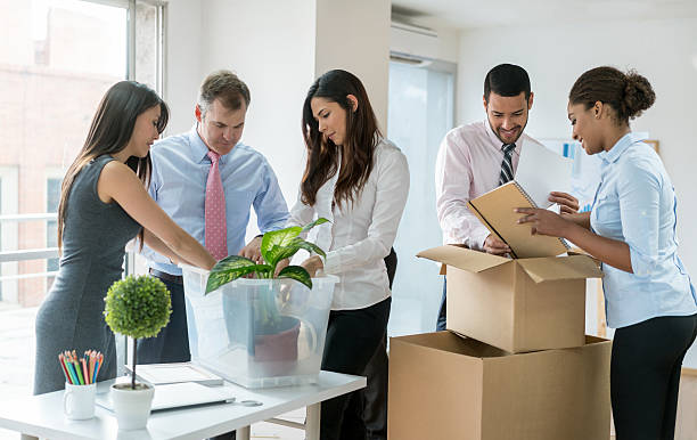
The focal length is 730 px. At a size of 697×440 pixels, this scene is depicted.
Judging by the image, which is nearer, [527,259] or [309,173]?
[527,259]

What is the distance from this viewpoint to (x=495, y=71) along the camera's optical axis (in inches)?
97.3

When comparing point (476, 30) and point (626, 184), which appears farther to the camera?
point (476, 30)

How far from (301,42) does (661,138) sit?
2.90m

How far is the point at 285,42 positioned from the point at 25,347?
191 centimetres

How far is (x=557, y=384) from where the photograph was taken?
6.50 feet

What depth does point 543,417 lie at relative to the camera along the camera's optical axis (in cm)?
196

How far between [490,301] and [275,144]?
1.82 metres

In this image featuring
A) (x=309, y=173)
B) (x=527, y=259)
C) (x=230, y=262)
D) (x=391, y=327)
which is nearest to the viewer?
(x=230, y=262)

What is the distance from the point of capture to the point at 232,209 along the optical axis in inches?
101

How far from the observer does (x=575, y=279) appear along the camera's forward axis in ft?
6.59

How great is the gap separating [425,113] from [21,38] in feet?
9.96

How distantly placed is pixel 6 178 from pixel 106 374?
5.64 feet

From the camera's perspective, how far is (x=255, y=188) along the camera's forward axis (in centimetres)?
262

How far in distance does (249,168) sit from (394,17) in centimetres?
278

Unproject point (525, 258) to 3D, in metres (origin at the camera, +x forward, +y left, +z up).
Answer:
(2.02, -0.49, -0.11)

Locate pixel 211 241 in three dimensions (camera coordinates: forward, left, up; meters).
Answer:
(2.46, 0.46, -0.07)

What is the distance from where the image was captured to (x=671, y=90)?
5008 millimetres

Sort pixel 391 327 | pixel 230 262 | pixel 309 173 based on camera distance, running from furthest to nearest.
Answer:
1. pixel 391 327
2. pixel 309 173
3. pixel 230 262

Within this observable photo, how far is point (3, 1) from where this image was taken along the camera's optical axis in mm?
3102

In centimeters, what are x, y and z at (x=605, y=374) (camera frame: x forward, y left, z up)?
(211, -74, -44)

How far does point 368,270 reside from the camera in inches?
85.1
